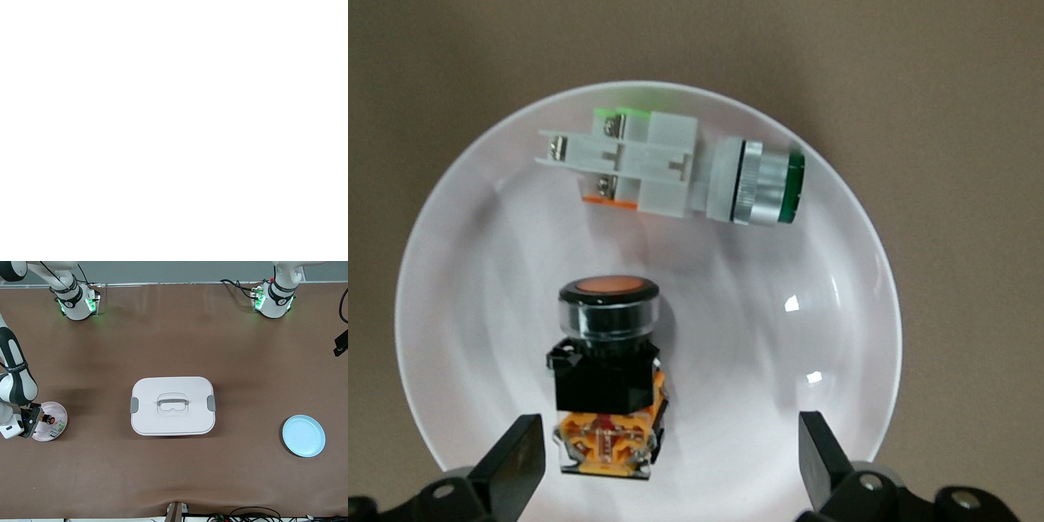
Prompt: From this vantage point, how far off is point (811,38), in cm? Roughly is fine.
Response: About 15 centimeters.

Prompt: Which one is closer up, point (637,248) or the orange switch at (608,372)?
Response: The orange switch at (608,372).

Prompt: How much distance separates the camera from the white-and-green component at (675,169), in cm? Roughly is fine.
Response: About 13 centimeters.

